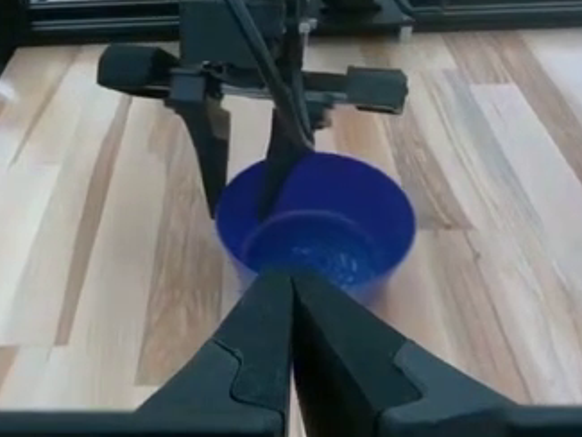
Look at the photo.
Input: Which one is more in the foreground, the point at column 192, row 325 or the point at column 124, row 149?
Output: The point at column 192, row 325
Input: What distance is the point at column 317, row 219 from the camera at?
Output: ~38.0 cm
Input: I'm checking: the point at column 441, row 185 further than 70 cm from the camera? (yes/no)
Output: No
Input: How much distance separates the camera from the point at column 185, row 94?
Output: ~33.6 cm
